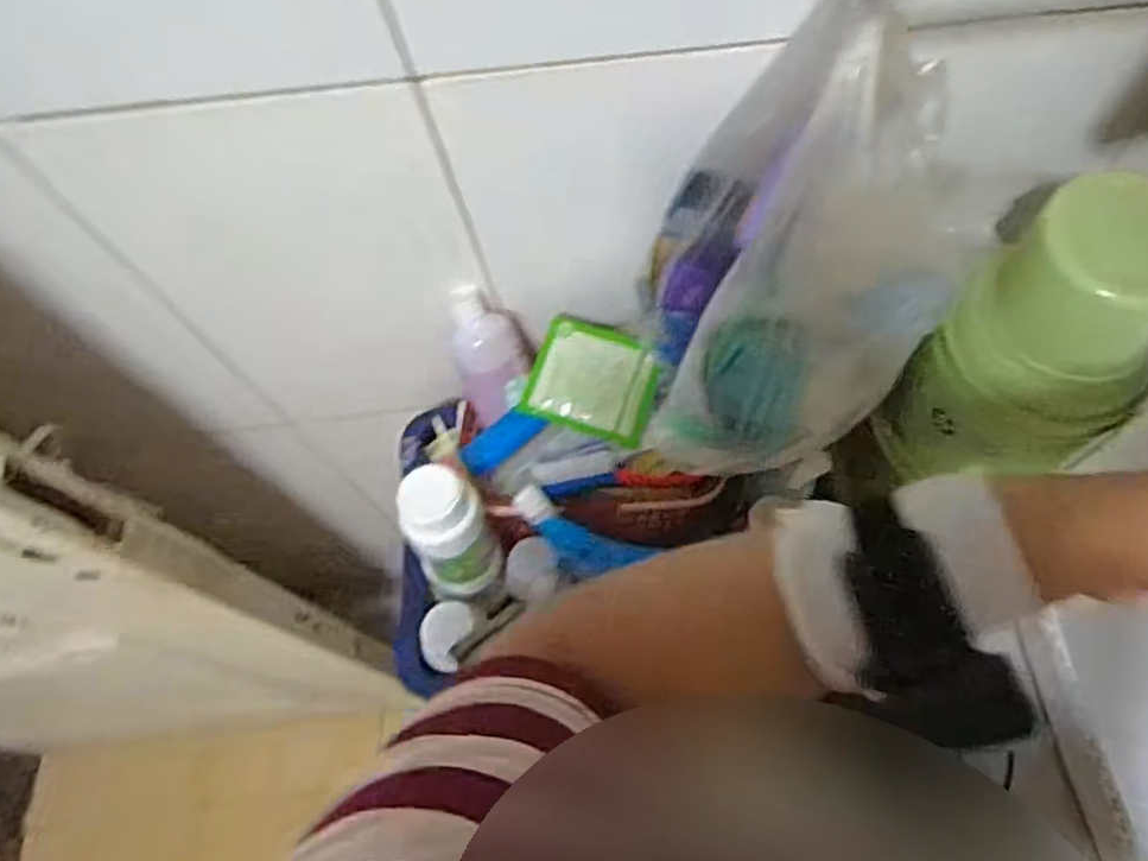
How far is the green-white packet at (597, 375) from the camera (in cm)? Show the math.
Edges: (533, 362), (653, 405)
Real size ≈ 10.7 cm
Size in pixels = √((653 - 533)² + (405 - 362)²) = 127 px
Focal length ≈ 790 px
Depth = focal length × real size / size in pixels = 790 × 10.7 / 127 = 66.6 cm
